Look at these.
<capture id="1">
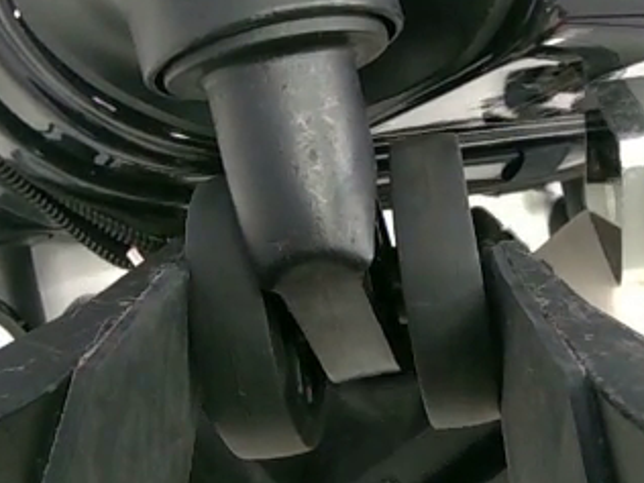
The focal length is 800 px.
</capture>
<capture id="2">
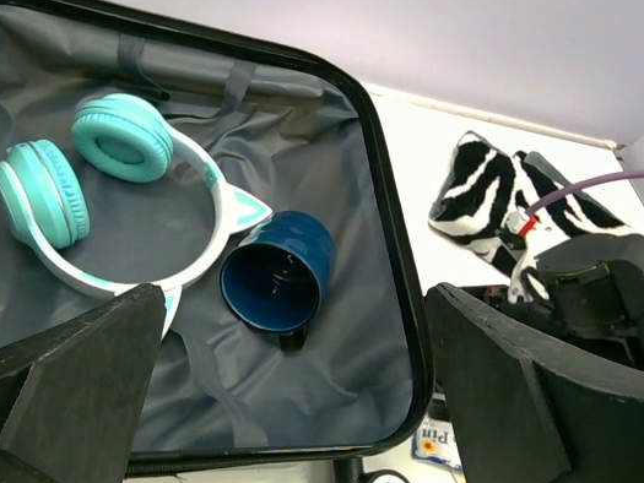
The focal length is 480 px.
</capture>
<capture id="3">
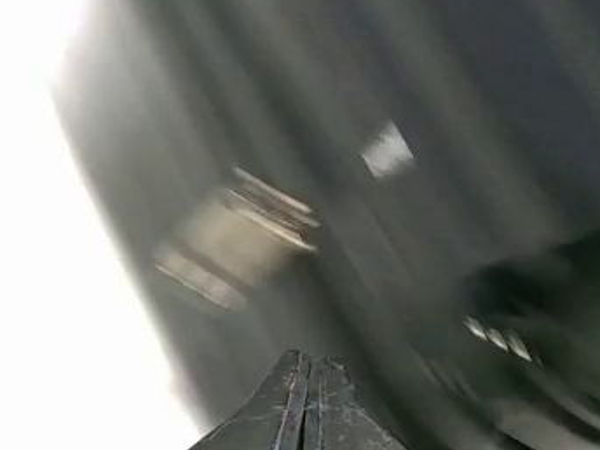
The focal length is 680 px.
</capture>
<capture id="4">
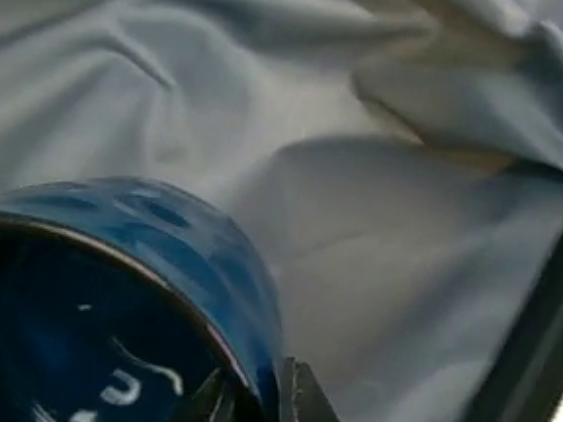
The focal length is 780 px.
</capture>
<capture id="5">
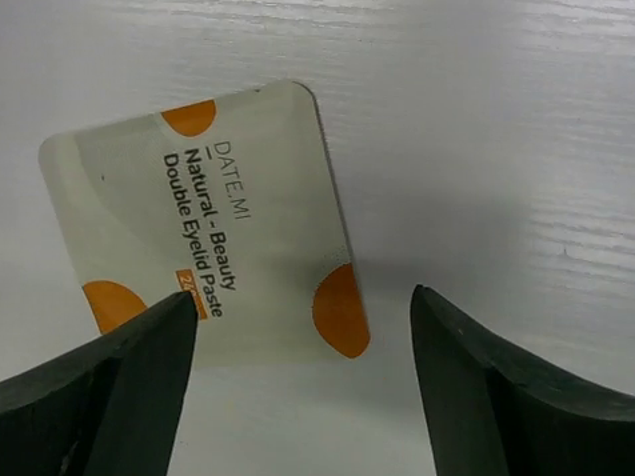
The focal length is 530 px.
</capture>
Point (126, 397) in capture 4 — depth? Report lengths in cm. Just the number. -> 18.6
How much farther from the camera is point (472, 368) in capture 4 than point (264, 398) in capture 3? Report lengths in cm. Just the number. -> 8.5
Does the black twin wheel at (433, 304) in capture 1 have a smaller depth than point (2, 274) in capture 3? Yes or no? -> Yes.
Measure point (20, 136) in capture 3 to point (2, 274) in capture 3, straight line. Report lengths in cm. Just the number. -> 6.6
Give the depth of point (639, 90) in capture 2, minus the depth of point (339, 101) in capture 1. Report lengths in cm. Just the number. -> 70.6
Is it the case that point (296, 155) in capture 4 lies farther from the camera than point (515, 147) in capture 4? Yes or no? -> Yes.
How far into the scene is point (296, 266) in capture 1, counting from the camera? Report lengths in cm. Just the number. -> 11.6
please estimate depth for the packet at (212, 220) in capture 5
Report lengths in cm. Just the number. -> 18.6
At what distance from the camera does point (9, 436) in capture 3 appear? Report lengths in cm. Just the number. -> 23.6
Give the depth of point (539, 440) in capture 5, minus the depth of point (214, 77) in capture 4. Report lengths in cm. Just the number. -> -21.7
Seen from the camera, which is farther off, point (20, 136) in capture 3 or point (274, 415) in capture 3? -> point (20, 136) in capture 3
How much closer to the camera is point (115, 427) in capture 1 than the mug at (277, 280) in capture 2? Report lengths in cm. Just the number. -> 37.8
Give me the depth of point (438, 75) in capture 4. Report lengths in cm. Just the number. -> 27.2
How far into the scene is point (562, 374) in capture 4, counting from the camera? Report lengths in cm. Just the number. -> 18.7
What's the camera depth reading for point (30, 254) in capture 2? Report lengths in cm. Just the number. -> 40.3
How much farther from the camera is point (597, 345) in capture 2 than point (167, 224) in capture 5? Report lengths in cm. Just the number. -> 14.1
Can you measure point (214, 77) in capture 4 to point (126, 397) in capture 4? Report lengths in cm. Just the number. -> 13.2
